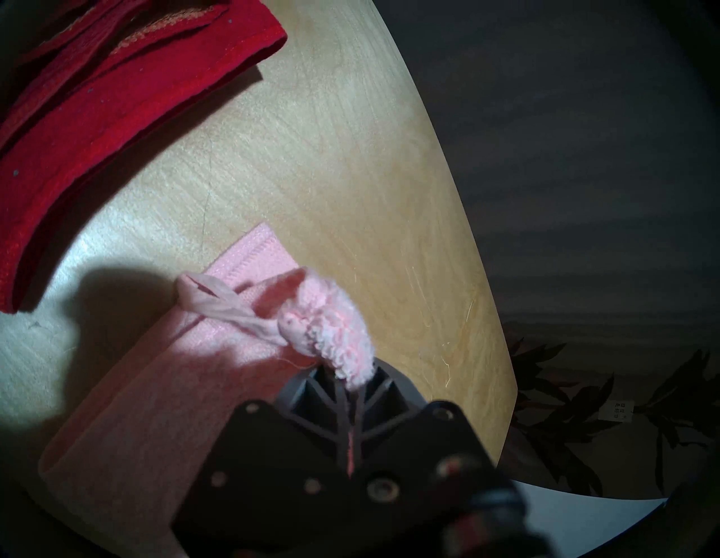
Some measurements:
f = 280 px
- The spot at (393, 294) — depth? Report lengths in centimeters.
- Maybe 22.6 centimeters.
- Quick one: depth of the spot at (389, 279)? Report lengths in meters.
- The camera is 0.223 meters from the spot at (389, 279).
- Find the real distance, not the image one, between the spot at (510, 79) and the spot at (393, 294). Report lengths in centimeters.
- I get 72.3 centimeters.
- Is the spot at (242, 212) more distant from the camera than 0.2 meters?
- no
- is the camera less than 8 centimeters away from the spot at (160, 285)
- no
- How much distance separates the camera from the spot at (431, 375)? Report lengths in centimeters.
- Looks like 27.0 centimeters.
